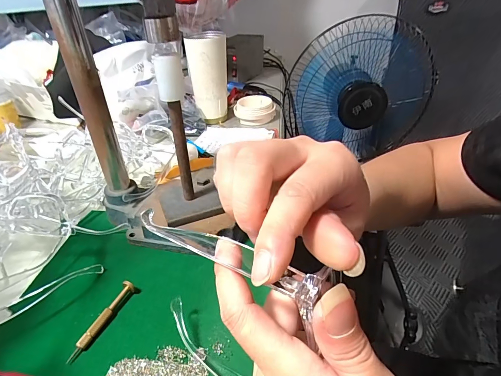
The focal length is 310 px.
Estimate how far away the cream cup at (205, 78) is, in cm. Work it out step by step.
Edges: (204, 32), (207, 124)
Actual size ≈ 18.8 cm
Apparent size = √((207 − 204)² + (124 − 32)²) = 92 px
Distance from the camera = focal length × actual size ÷ apparent size = 310 × 18.8 ÷ 92 = 63.3 cm
